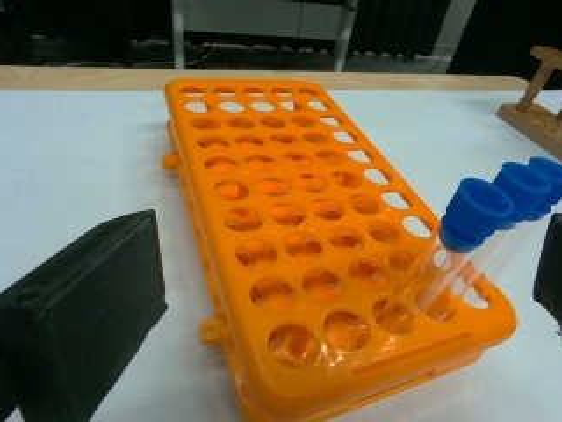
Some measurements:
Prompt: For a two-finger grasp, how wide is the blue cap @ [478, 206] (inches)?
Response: Probably around 0.6 in.

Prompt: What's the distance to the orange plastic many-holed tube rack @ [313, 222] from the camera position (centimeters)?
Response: That's 18.9 cm.

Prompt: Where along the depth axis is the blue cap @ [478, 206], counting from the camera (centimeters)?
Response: It's 10.6 cm away.

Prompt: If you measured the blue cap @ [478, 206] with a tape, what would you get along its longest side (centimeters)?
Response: It measures roughly 2.3 cm.

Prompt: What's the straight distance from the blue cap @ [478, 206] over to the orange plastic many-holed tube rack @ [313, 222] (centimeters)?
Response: 9.5 cm

